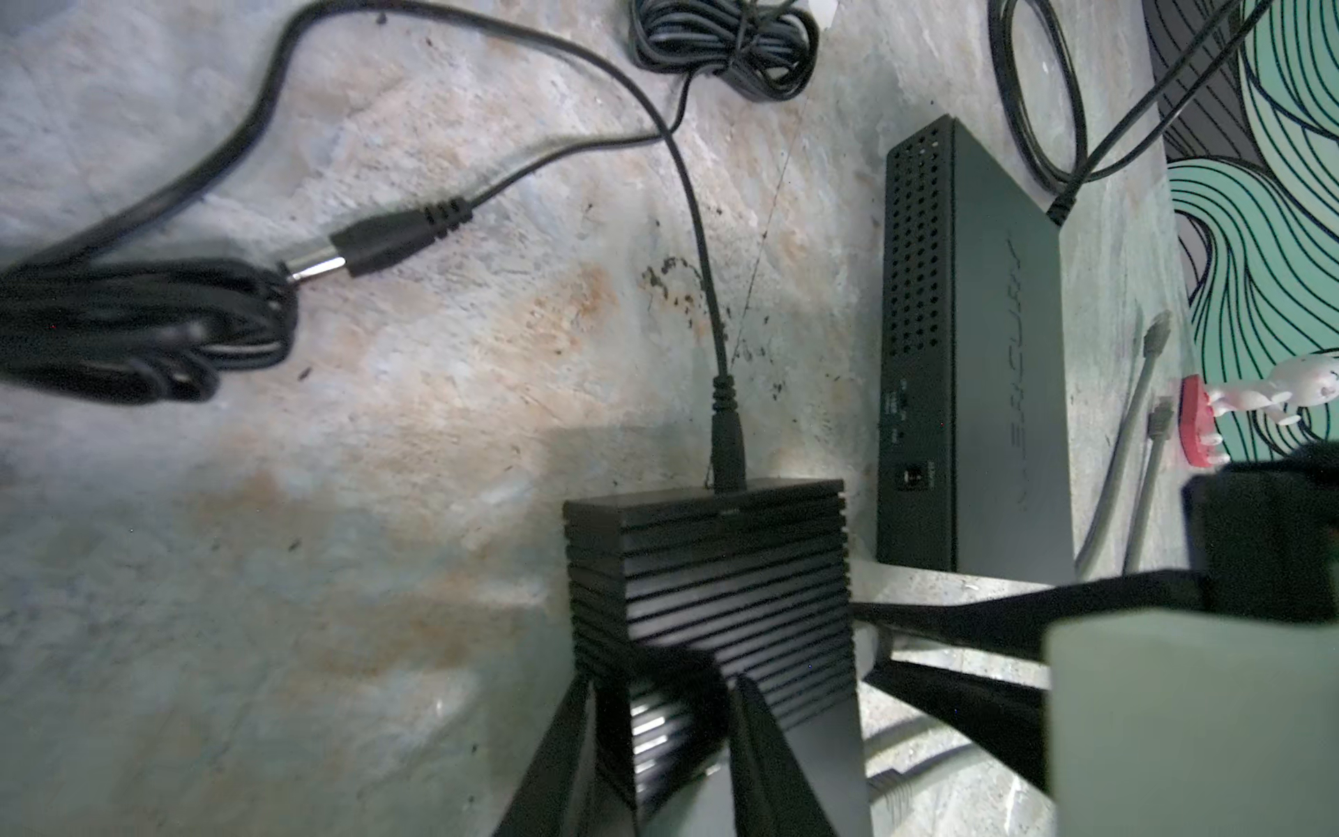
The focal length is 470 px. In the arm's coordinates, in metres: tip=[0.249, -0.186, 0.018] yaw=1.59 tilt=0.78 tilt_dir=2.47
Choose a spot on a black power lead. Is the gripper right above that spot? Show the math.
Black power lead: at (727, 441)
Where the gripper would land: (655, 702)
Error right in the picture ≈ 0.023 m
Error up in the picture ≈ 0.050 m
Picture right, in the arm's axes = (cos(yaw), sin(yaw)) = (cos(1.59), sin(1.59)) = (-0.019, 1.000)
Picture up, in the arm's axes = (-sin(yaw), cos(yaw)) = (-1.000, -0.019)
Move = error right · picture right + error up · picture up = 0.023 · (-0.019, 1.000) + 0.050 · (-1.000, -0.019) = (-0.050, 0.022) m
Goal = tip + move = (0.249, -0.186) + (-0.050, 0.022) = (0.199, -0.164) m
Distance to move = √((-0.050)² + 0.022²) = 0.055 m
Lined up (within 0.02 m)? 0.055 ≥ 0.02, so no
